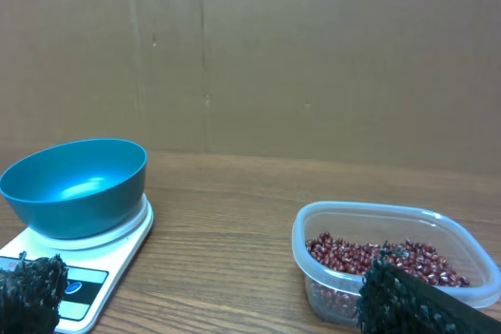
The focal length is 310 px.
**Question:** I'm aiming for the white scale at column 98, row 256: left or right from here?
**Answer:** left

**Question:** The blue bowl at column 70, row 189 - right of the hand or not?
**Answer:** no

**Question:** Compute the distance along the gripper's forward axis from the finger tips to the white scale. Answer in centimeters.
**Answer:** 19.4 cm

